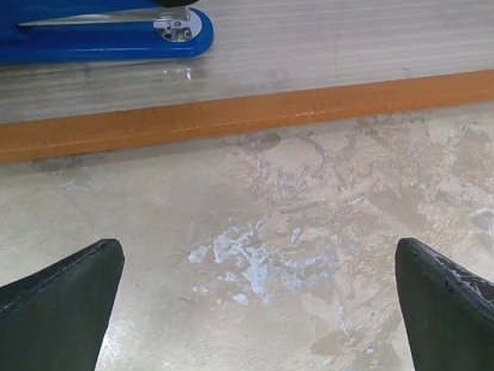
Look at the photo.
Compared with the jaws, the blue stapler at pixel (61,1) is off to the left.
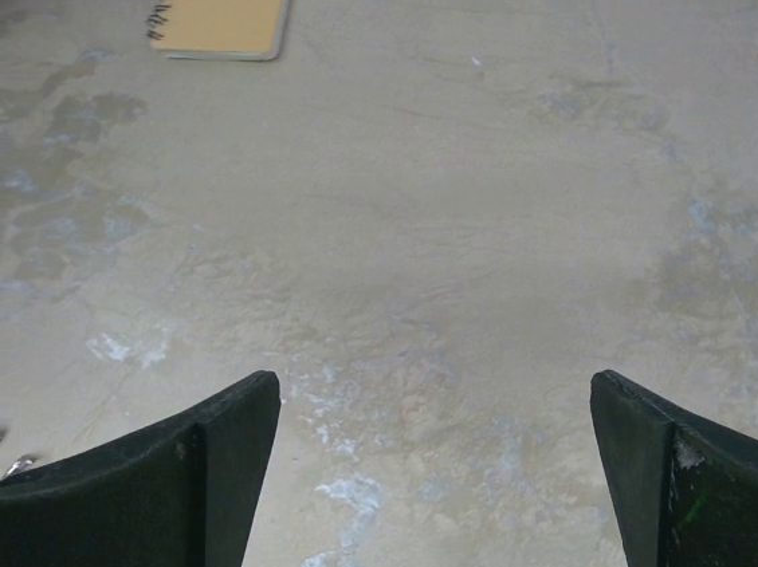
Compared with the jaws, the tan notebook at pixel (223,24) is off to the left.
